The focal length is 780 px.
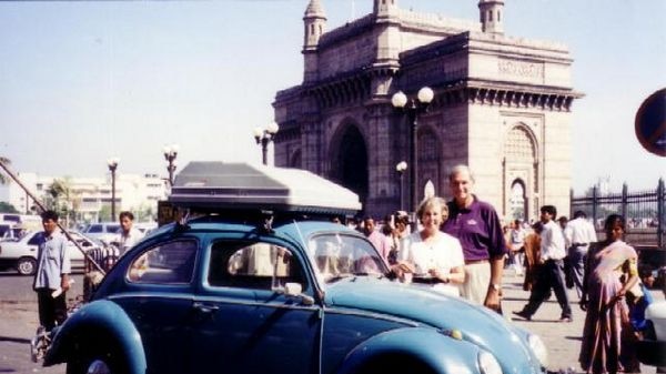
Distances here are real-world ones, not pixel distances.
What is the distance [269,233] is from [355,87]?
142ft

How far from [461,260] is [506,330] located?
4.48ft

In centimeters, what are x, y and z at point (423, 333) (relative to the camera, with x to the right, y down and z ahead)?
(56, 91, 485)

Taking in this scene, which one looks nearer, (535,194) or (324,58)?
(535,194)

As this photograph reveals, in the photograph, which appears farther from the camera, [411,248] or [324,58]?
[324,58]

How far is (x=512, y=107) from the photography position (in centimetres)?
4134

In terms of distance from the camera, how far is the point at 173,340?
5715 millimetres

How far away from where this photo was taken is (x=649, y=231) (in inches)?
861

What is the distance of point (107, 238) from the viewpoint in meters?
30.3

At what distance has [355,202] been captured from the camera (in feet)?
21.2

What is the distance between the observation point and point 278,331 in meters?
5.33

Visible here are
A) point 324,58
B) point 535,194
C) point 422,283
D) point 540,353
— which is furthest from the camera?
point 324,58

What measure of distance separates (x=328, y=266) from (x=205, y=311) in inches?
36.4

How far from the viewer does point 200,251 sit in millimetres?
5805

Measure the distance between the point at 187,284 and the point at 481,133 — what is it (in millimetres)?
36100

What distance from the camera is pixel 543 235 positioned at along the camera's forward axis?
13086mm

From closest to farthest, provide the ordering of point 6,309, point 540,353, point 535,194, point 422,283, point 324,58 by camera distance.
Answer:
point 540,353 → point 422,283 → point 6,309 → point 535,194 → point 324,58

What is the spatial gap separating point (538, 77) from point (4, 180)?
123ft

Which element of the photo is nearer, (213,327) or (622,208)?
(213,327)

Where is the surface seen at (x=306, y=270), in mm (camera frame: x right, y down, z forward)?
(-180, 574, 5410)

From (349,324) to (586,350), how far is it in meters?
3.86

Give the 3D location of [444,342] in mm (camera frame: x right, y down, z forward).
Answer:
(681, 949, 4793)

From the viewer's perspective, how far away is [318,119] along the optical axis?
5341 centimetres
